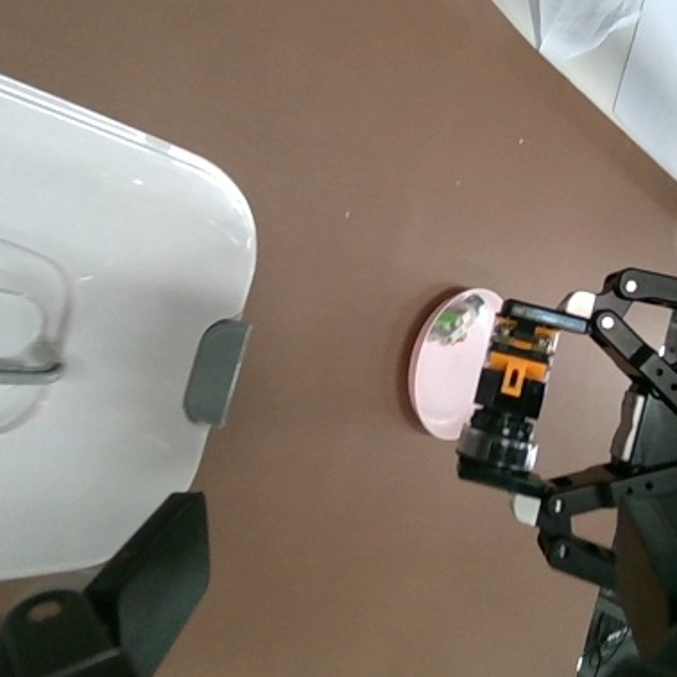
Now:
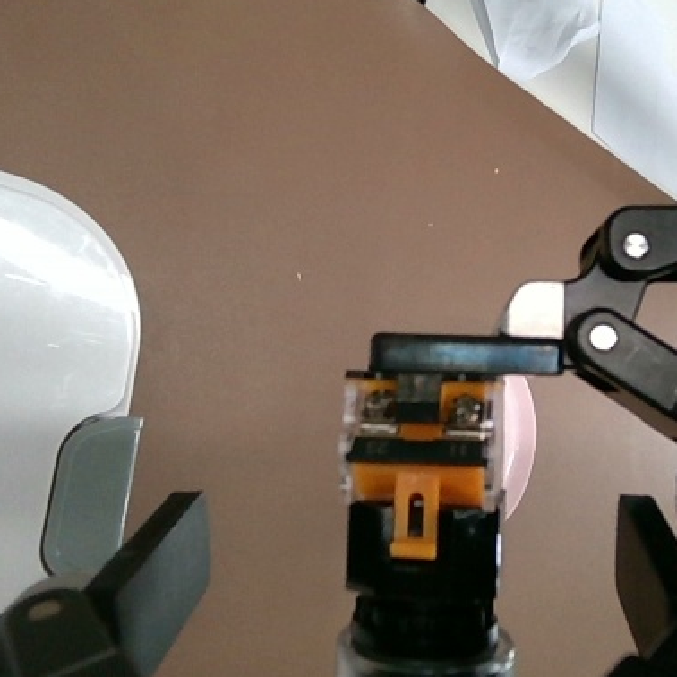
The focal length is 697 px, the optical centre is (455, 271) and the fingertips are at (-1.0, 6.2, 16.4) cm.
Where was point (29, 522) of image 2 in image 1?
[179, 385]
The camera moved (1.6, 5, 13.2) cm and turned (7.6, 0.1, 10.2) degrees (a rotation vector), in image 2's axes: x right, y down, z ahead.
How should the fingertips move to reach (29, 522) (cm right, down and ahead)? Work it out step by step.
Same point in image 1: (179, 385)
Lens distortion: small
Corrected for the turn = (179, 385) rotated by (-7.6, -0.1, -10.2) degrees = (201, 532)
Disparity in x = 201 − 29 = 172 px
Pixels from centre = 201 − 455 = -254 px
Depth = (focal length × move right − pixels from centre × move ahead) / disparity = (697 × 1.6 − (-254) × 13.2) / 172 = (1115.2 − (-3352.8)) / 172 = 4468 / 172 = 26.0 cm
Right of the camera ≈ -16.1 cm
Down from the camera ≈ 9.5 cm
From the fingertips = (right, down, depth) − fingertips = (-16.1, 9.5, 26.0) − (-1.0, 6.2, 16.4) = (-15.1, 3.3, 9.6) cm
Is that point where the fingertips would close? no
